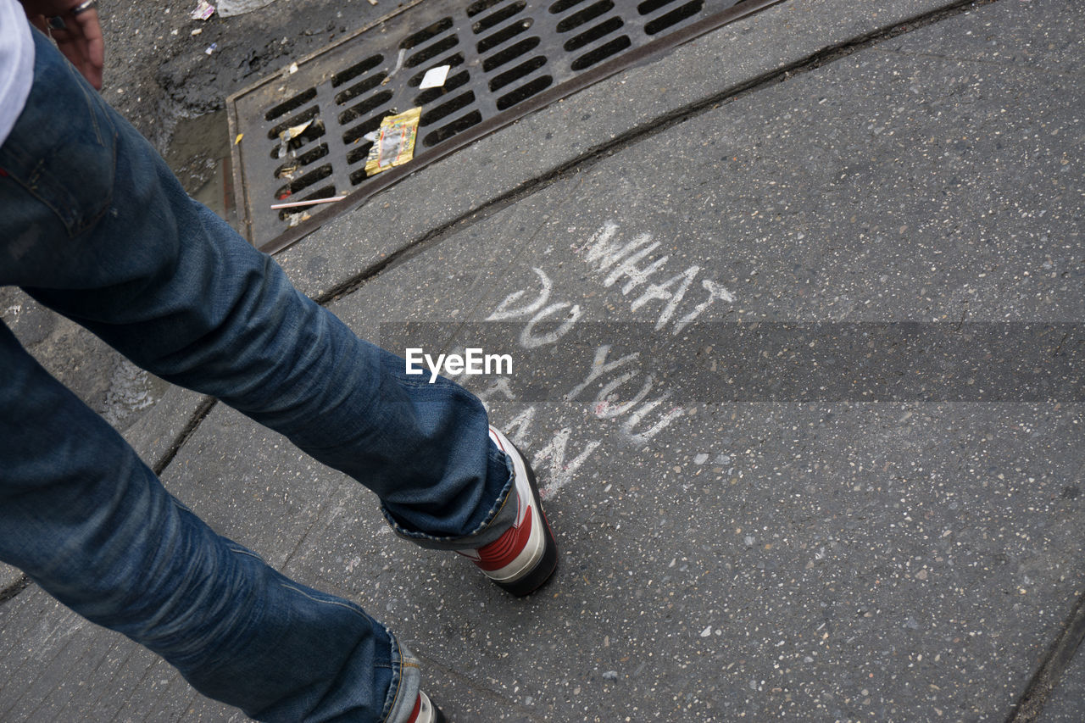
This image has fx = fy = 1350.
From the lens, the jeans cuff located at (479, 533) is about 1.55 m away.
The distance between the lens and the shoe sole located at (548, 550) is 1.67 m.
The camera sees the sneaker located at (523, 537) at a depth of 1.61 m.
The yellow wrapper located at (394, 141) measures 0.08 m across.
The sneaker located at (523, 537) is roughly 0.11 m across.
The distance from the camera to the yellow wrapper located at (394, 141) is 2.37 m.
